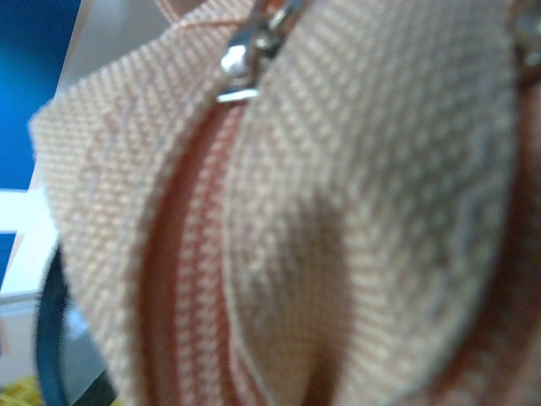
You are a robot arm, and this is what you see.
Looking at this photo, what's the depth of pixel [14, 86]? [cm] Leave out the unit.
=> 48.4
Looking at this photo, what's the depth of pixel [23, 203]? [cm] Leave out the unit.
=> 64.5
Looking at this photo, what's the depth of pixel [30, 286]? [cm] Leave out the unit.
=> 84.5
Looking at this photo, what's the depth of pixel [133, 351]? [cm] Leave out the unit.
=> 6.3
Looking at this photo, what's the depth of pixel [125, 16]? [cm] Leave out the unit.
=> 48.3
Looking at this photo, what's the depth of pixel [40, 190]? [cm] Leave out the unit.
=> 64.1
